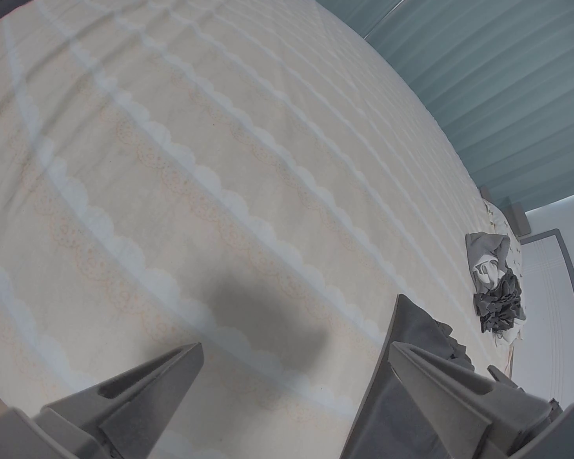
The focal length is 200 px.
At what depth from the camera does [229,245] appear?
139 millimetres

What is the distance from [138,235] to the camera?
0.366 feet

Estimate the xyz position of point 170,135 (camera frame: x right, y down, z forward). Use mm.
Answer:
(-93, -76, 144)

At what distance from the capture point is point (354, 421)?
0.13 meters

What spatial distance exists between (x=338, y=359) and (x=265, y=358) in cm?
6.7

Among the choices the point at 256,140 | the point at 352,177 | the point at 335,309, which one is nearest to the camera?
the point at 335,309

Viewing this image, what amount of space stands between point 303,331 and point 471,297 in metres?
0.49

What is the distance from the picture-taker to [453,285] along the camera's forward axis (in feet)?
1.02

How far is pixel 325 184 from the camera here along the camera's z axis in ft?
0.69

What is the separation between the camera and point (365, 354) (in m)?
0.16

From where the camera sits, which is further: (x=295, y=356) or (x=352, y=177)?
(x=352, y=177)

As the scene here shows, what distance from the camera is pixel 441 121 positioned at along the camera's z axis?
1080 mm

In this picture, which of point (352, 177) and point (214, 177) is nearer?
point (214, 177)

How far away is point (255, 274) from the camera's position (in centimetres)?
14.1

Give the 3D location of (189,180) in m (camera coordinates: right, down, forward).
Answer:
(-0.071, -0.036, 0.140)

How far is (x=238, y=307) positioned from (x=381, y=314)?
5.91 inches

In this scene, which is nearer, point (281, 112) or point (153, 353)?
point (153, 353)

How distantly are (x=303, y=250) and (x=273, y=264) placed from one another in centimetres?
3.0

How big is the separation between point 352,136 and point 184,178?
0.783 feet

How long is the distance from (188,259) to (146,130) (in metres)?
0.11

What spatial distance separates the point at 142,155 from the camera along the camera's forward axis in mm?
128

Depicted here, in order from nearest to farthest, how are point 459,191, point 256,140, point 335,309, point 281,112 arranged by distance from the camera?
point 335,309 → point 256,140 → point 281,112 → point 459,191

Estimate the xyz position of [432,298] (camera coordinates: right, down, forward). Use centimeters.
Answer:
(21.9, 10.1, 25.3)
